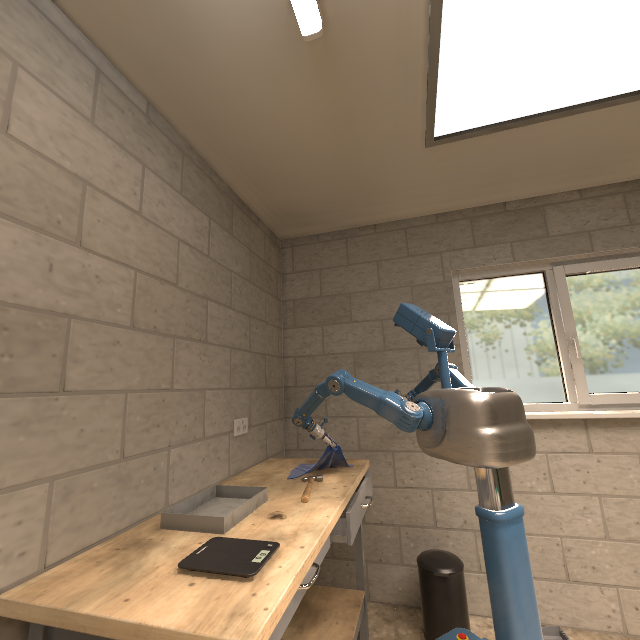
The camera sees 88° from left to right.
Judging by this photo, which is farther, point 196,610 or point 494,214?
point 494,214

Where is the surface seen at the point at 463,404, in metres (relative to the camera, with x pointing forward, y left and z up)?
(1.198, -0.521, -0.307)

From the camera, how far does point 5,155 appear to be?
862 millimetres

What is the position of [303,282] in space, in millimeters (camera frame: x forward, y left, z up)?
(2611, 131, 297)

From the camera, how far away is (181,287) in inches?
58.41

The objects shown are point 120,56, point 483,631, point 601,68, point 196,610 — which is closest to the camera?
point 196,610

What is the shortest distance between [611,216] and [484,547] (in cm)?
214.7

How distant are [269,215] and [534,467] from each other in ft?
7.666

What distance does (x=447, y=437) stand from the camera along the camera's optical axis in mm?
1236

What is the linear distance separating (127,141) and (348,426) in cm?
200.6

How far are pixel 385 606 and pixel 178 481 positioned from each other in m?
1.630

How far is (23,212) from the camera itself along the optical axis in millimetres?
890

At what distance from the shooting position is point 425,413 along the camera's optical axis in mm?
1312

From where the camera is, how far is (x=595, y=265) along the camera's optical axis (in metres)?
2.124

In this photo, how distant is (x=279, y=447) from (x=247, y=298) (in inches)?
42.44

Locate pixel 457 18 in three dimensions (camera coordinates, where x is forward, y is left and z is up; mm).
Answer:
(1117, -466, 1022)

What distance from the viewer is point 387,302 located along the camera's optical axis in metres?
2.394

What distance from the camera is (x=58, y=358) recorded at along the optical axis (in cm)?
94.1

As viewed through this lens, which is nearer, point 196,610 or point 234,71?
point 196,610

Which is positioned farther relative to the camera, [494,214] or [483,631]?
[494,214]

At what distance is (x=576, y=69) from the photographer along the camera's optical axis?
4.332 ft

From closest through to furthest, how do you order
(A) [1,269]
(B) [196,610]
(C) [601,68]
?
(B) [196,610], (A) [1,269], (C) [601,68]

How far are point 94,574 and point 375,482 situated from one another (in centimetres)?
171.5
